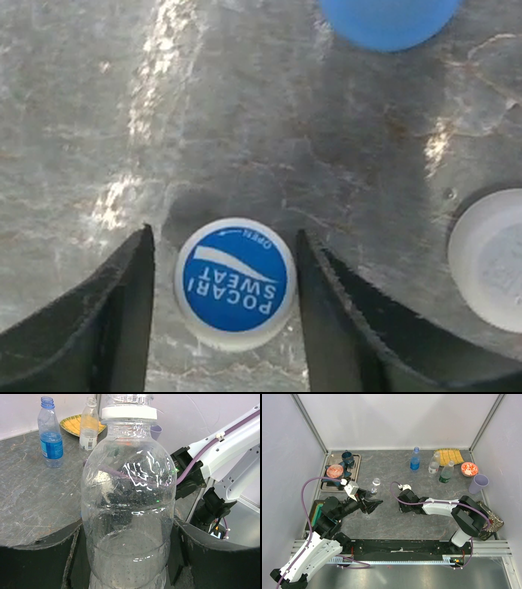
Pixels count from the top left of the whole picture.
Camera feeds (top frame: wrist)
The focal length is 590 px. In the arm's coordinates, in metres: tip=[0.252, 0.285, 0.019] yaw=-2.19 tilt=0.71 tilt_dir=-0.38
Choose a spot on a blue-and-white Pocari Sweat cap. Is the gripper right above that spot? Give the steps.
Blue-and-white Pocari Sweat cap: pixel (236, 283)
Where the gripper would land: (227, 245)
Error right in the picture ~ 0.005 m
Error up in the picture ~ -0.004 m
Picture right, in the arm's axes = (cos(yaw), sin(yaw)) = (cos(-2.19), sin(-2.19)) = (-0.580, -0.814)
Picture up, in the arm's axes = (-sin(yaw), cos(yaw)) = (0.814, -0.580)
Move = error right * picture right + error up * picture up = 0.005 * (-0.580, -0.814) + (-0.004) * (0.814, -0.580) = (-0.006, -0.002) m
Target = tip + move = (0.252, 0.285) + (-0.006, -0.002) = (0.246, 0.283) m
Length of the move = sqrt((-0.006)**2 + (-0.002)**2) = 0.006 m
Lined up (within 0.02 m)? 0.006 < 0.02, so yes
